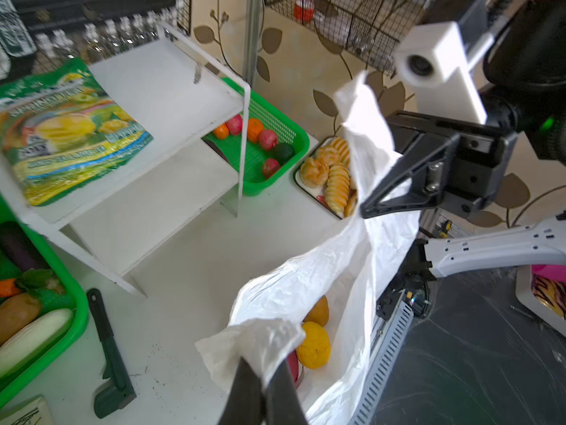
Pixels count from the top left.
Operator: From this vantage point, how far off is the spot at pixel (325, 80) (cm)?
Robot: I'd estimate 77.3 centimetres.
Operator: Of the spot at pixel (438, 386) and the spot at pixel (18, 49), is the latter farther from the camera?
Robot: no
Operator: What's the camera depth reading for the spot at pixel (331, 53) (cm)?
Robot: Close to 71.2 centimetres.
